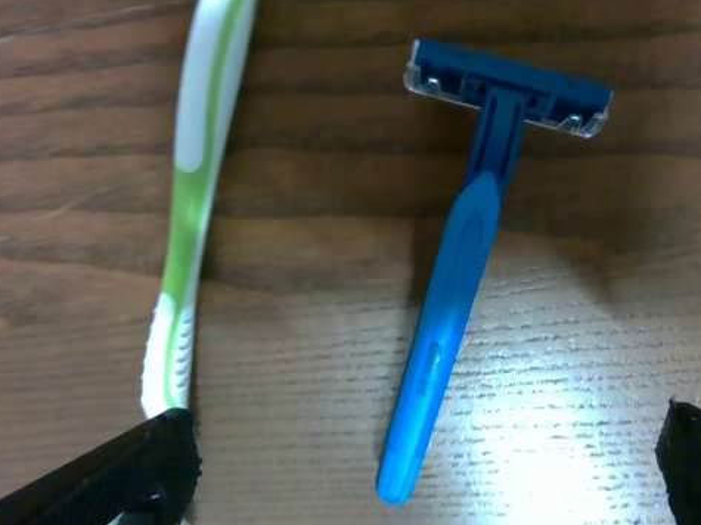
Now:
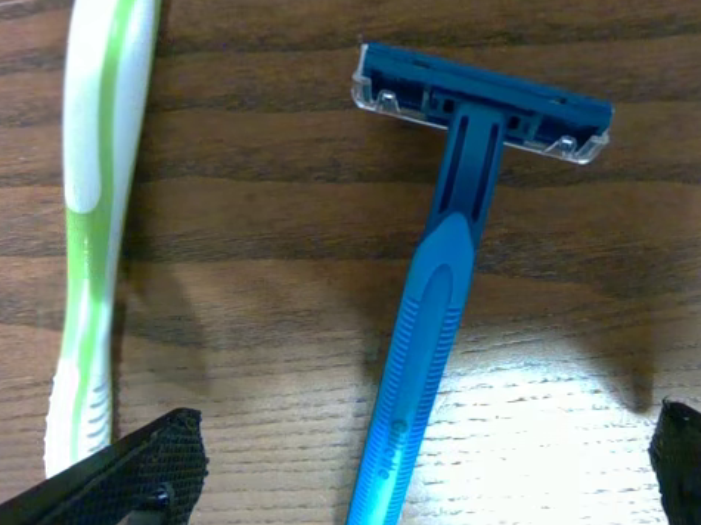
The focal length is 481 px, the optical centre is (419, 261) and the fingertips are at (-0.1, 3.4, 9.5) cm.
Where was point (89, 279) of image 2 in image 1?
[187, 229]
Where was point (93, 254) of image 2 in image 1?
[192, 208]
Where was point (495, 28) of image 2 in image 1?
[519, 29]
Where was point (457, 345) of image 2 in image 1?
[482, 291]
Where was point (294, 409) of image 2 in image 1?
[344, 346]
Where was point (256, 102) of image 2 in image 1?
[325, 87]
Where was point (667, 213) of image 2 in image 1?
[658, 180]
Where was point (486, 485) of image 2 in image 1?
[504, 417]
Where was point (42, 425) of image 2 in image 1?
[137, 358]
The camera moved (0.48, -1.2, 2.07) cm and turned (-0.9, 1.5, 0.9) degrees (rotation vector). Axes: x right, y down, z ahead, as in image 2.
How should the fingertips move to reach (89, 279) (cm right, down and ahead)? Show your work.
Same point in image 1: (187, 229)
Lens distortion: small
Without the rotation = (187, 229) rotated by (0.9, -1.5, -0.9) degrees = (170, 225)
Disparity in x = 170 - 89 = 81 px
Pixels from centre = 170 - 419 = -249 px
Depth = (focal length · move right - pixels from centre · move ahead) / disparity = (481 · 0.48 - (-249) · 2.07) / 81 = (230.88 - (-515.43)) / 81 = 746.31 / 81 = 9.2 cm
Right of the camera = (x - centre x) · depth / focal length = (89 - 419) · 9.2 / 481 = -6.3 cm
Down from the camera = (y - centre y) · depth / focal length = (279 - 261) · 9.2 / 481 = 0.3 cm
From the fingertips = (right, down, depth) - fingertips = (-6.3, 0.3, 9.2) - (-0.1, 3.4, 9.5) = (-6.2, -3.1, -0.3) cm
If I closed now, would that point be between the fingertips? no
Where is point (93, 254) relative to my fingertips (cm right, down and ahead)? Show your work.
Same point in image 1: (192, 208)
Lens distortion: small
Without the rotation = (192, 208) rotated by (0.9, -1.5, -0.9) degrees = (175, 203)
Disparity in x = 175 - 93 = 82 px
Pixels from centre = 175 - 419 = -244 px
Depth = (focal length · move right - pixels from centre · move ahead) / disparity = (481 · 0.48 - (-244) · 2.07) / 82 = (230.88 - (-505.08)) / 82 = 735.96 / 82 = 9.0 cm
Right of the camera = (x - centre x) · depth / focal length = (93 - 419) · 9.0 / 481 = -6.1 cm
Down from the camera = (y - centre y) · depth / focal length = (254 - 261) · 9.0 / 481 = -0.1 cm
From the fingertips = (right, down, depth) - fingertips = (-6.1, -0.1, 9.0) - (-0.1, 3.4, 9.5) = (-6.0, -3.5, -0.5) cm
If I closed now, would that point be between the fingertips? no
